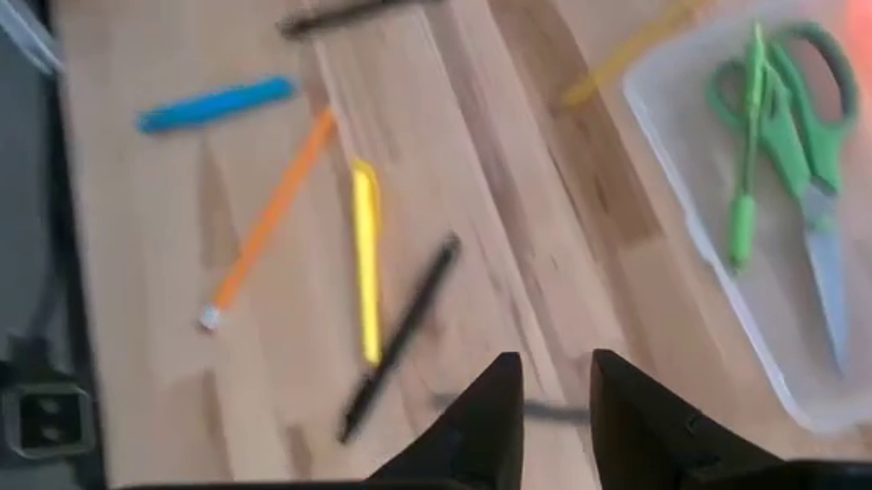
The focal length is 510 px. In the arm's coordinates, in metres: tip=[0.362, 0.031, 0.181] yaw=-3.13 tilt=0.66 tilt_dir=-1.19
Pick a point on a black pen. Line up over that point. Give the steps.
Black pen: pixel (366, 393)
Going straight down, the gripper lands at: (611, 396)
Gap right in the picture ≈ -0.145 m
Gap up in the picture ≈ 0.003 m
Picture right, in the arm's axes = (cos(yaw), sin(yaw)) = (cos(-3.13), sin(-3.13)) = (-1.000, -0.012)
Picture up, in the arm's axes = (-sin(yaw), cos(yaw)) = (0.012, -1.000)
Move = gap right × picture right + gap up × picture up = -0.145 × (-1.000, -0.012) + 0.003 × (0.012, -1.000) = (0.145, -0.001) m
Target = tip + move = (0.362, 0.031) + (0.145, -0.001) = (0.507, 0.030) m
Length of the move = √(0.145² + (-0.001)²) = 0.145 m
Lined up to begin with (within 0.02 m)? 0.145 ≥ 0.02, so no
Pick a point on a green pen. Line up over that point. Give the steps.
Green pen: pixel (754, 93)
Going straight down, the gripper lands at: (611, 396)
Gap right in the picture ≈ 0.087 m
Gap up in the picture ≈ 0.162 m
Picture right, in the arm's axes = (cos(yaw), sin(yaw)) = (cos(-3.13), sin(-3.13)) = (-1.000, -0.012)
Picture up, in the arm's axes = (-sin(yaw), cos(yaw)) = (0.012, -1.000)
Move = gap right × picture right + gap up × picture up = 0.087 × (-1.000, -0.012) + 0.162 × (0.012, -1.000) = (-0.085, -0.163) m
Target = tip + move = (0.362, 0.031) + (-0.085, -0.163) = (0.277, -0.132) m
Length of the move = √((-0.085)² + (-0.163)²) = 0.184 m
Lined up to begin with (within 0.02 m)? 0.184 ≥ 0.02, so no
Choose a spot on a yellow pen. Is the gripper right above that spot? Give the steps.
Yellow pen: pixel (363, 175)
Going straight down, the gripper lands at: (611, 396)
Gap right in the picture ≈ -0.154 m
Gap up in the picture ≈ 0.145 m
Picture right, in the arm's axes = (cos(yaw), sin(yaw)) = (cos(-3.13), sin(-3.13)) = (-1.000, -0.012)
Picture up, in the arm's axes = (-sin(yaw), cos(yaw)) = (0.012, -1.000)
Move = gap right × picture right + gap up × picture up = -0.154 × (-1.000, -0.012) + 0.145 × (0.012, -1.000) = (0.156, -0.143) m
Target = tip + move = (0.362, 0.031) + (0.156, -0.143) = (0.518, -0.112) m
Length of the move = √(0.156² + (-0.143)²) = 0.212 m
Lined up (within 0.02 m)? 0.212 ≥ 0.02, so no
